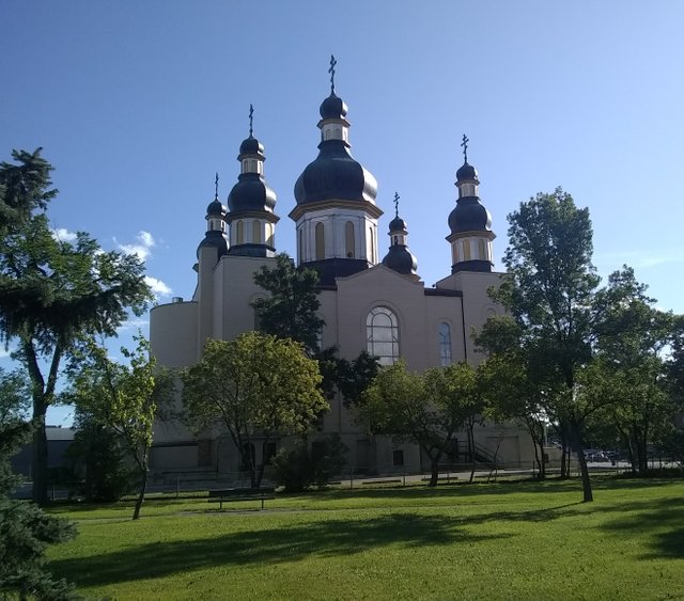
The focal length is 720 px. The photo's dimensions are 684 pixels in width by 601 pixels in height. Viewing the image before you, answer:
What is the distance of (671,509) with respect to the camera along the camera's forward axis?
18.5 meters

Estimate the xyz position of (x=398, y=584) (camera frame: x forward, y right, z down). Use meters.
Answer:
(10.28, 0.81, 4.08)

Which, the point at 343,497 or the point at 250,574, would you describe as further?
the point at 343,497

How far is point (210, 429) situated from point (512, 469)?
20607mm

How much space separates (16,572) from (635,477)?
36.5 metres

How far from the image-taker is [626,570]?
10.8 metres

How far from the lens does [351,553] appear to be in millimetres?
12891

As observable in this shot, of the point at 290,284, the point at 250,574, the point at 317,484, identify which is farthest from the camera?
the point at 290,284

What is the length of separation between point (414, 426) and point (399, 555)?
24.1 meters

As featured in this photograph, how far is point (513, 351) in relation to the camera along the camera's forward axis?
22.2m

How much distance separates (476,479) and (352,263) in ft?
69.1

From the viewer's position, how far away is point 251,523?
18000mm

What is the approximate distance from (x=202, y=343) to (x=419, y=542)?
38870mm

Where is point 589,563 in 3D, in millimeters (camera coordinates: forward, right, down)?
(11367, 3929, 4175)

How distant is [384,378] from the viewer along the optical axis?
37438 mm

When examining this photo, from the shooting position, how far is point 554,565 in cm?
1127

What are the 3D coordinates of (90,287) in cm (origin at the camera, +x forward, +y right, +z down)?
(835, -294, -15)

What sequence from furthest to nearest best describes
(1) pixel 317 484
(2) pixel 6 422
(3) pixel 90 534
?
(1) pixel 317 484
(3) pixel 90 534
(2) pixel 6 422

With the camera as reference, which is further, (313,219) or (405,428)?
(313,219)

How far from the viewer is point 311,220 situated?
54031mm

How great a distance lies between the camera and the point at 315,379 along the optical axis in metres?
34.1

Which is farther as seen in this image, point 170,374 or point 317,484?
point 170,374

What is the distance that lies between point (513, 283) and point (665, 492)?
9.48 metres
